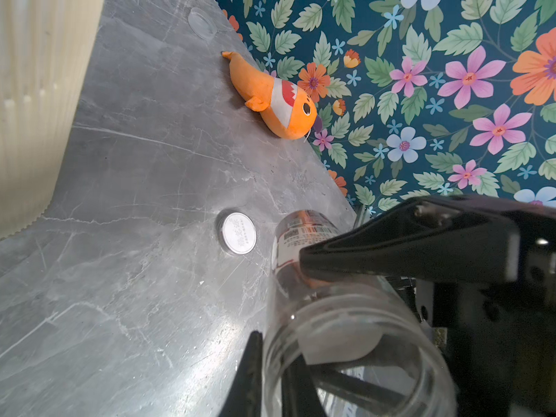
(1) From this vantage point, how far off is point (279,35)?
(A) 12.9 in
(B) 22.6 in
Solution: B
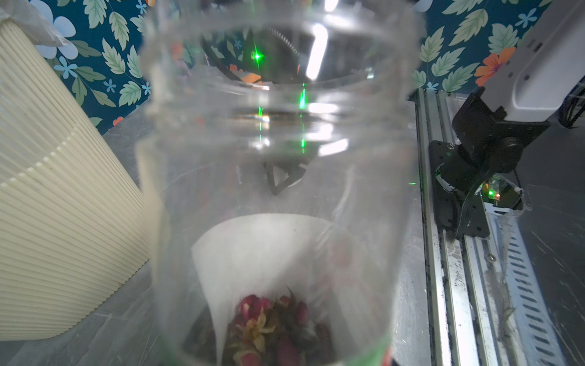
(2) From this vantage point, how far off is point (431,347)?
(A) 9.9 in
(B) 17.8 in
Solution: A
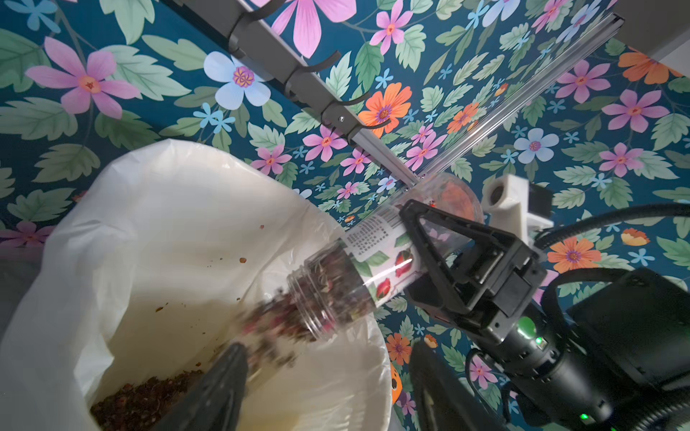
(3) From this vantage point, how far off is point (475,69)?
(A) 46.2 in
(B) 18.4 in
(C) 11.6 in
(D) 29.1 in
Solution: B
